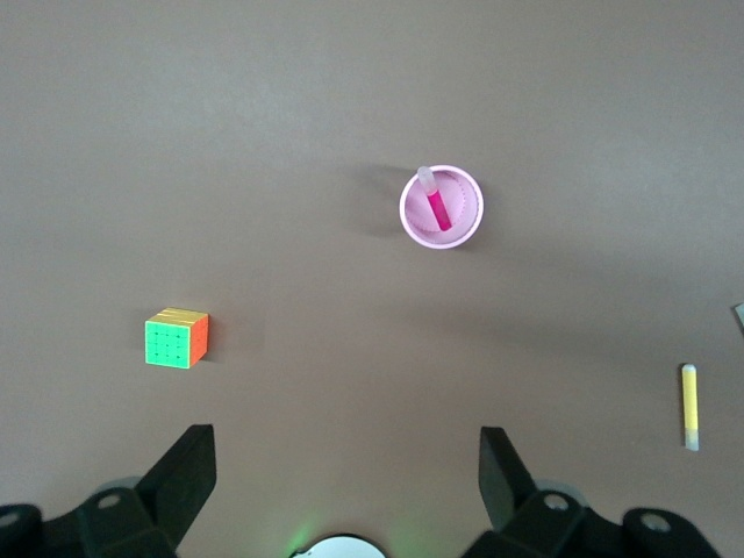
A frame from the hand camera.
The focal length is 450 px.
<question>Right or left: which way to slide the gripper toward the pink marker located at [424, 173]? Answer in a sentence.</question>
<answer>Measured against the claw, the pink marker located at [424, 173] lies right.</answer>
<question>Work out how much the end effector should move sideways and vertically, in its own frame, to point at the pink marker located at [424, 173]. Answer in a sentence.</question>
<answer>Move the gripper 6.1 centimeters to the right and 14.9 centimeters up.</answer>
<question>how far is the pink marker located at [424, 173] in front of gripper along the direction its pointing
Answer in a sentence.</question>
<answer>Moving straight along its axis, the tool tip reaches the level of the pink marker located at [424, 173] after 31.4 centimeters.</answer>
